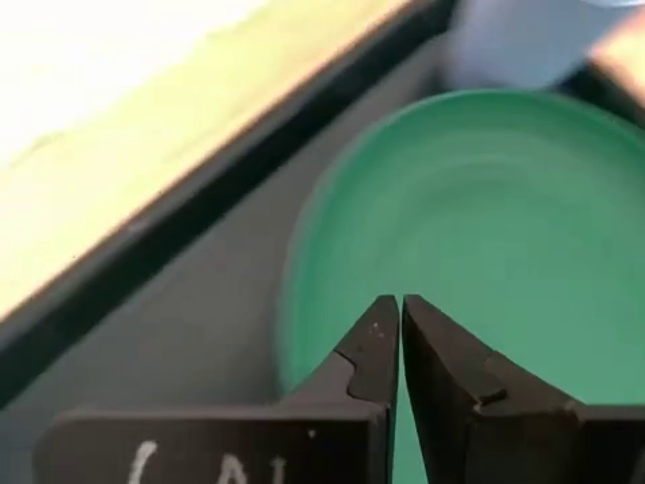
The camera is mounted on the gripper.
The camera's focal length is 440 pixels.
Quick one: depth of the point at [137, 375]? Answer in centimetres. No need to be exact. The camera is 20 cm from the point at [137, 375].
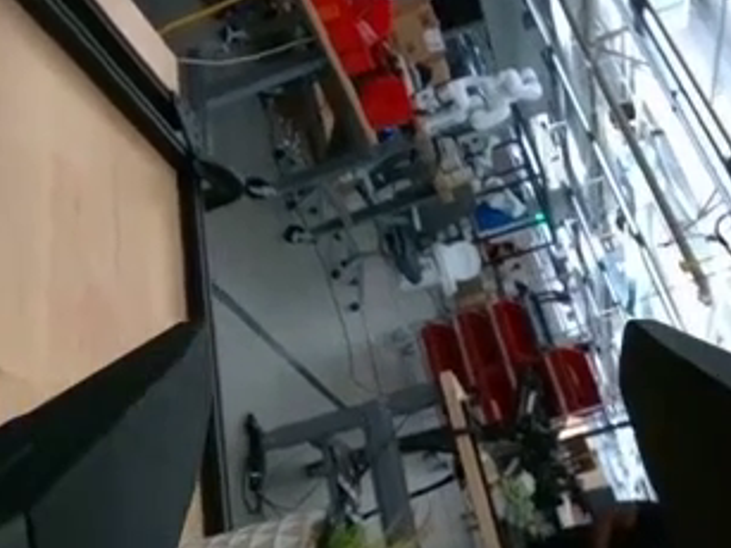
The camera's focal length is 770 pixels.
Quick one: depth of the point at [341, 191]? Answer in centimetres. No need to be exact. The camera is 397 cm from the point at [341, 191].
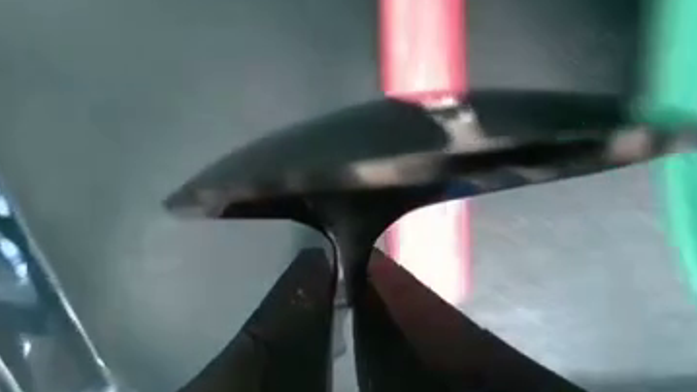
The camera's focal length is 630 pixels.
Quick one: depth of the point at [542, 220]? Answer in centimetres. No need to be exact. The camera is 17 cm from the point at [542, 220].
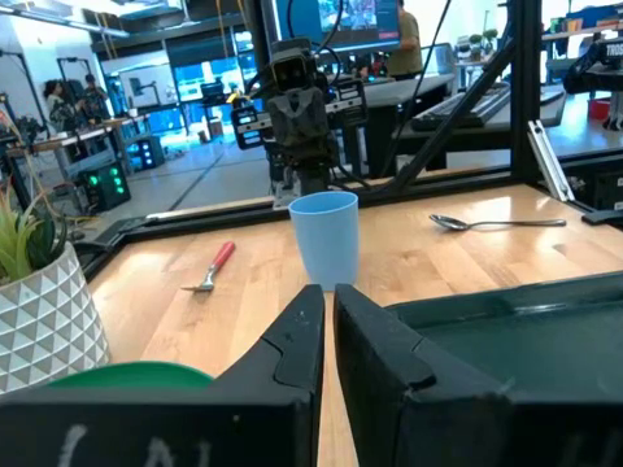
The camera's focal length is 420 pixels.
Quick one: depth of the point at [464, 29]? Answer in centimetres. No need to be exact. The camera is 455 cm from the point at [464, 29].
